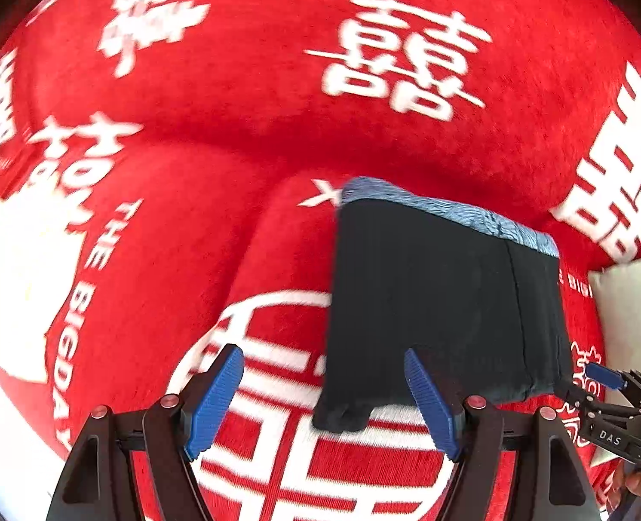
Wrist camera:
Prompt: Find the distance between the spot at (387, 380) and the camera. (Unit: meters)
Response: 0.140 meters

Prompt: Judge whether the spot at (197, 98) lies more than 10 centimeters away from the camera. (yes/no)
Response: yes

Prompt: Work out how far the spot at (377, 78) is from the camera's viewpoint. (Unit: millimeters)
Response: 222 millimeters

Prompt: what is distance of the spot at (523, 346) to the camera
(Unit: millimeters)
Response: 164 millimeters

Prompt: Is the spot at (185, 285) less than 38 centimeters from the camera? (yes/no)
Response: yes

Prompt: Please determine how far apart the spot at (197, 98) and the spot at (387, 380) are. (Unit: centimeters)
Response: 35.7 centimeters

